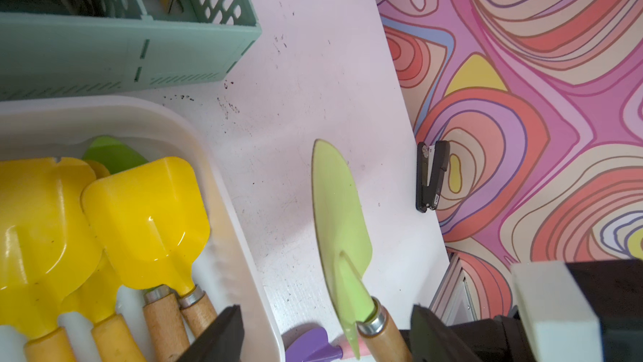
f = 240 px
Suppose the camera faces due south. Is the yellow shovel at <37, 246> on the east or west side of the purple shovel at <310, 354>?
(A) west (B) east

B

Mirror the photo across its vertical centre line. From the yellow shovel at <37, 246>, which way is the purple shovel at <310, 354> now, right or left?
(A) right (B) left

B

If this were one lens of a stereo pair, which would show the smaller disparity between left and right images: the yellow shovel at <37, 246> or the purple shovel at <310, 354>?
(A) the purple shovel (B) the yellow shovel

A

First claim: the purple shovel at <310, 354> is closer to the camera than the yellow shovel at <37, 246>. Second claim: the yellow shovel at <37, 246> is closer to the camera than the purple shovel at <310, 354>. Which should be accepted, the first claim or the second claim?
(A) the second claim (B) the first claim

A

